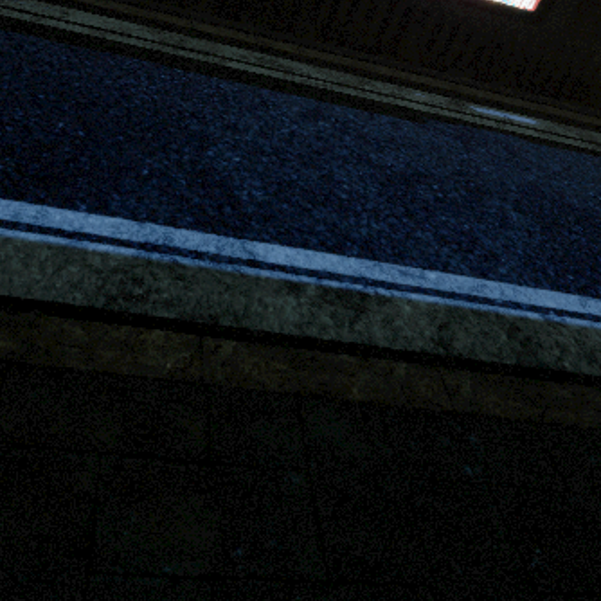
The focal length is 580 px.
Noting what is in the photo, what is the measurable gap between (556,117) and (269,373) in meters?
6.36

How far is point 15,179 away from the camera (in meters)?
3.12

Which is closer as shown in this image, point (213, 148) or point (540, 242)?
point (213, 148)

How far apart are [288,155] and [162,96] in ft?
3.86

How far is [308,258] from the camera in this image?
11.5 feet

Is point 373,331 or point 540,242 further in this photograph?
point 540,242

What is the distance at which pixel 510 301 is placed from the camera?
3908 millimetres

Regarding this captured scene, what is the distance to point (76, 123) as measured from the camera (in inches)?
148

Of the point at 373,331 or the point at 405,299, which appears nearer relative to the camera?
the point at 373,331

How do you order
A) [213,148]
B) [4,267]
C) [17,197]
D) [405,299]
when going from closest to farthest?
[4,267] < [17,197] < [405,299] < [213,148]

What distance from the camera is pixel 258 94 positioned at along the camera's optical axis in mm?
5113

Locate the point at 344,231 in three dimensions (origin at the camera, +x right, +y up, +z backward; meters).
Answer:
(0.28, 0.48, -3.88)

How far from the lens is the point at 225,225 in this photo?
3.48 metres

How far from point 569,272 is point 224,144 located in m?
2.69

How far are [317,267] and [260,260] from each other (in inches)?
14.3

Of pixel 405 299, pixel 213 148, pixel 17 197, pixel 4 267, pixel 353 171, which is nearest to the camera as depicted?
pixel 4 267

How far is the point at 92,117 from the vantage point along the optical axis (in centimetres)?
389

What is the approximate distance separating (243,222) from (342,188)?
1.06 metres

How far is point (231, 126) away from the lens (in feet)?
14.7

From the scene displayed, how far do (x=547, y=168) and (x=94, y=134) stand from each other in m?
4.45

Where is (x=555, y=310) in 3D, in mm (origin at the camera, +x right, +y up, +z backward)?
(1616, -31, -4004)

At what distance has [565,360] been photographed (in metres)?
3.68

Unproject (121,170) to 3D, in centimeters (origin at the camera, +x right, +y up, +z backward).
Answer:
(-116, 85, -354)
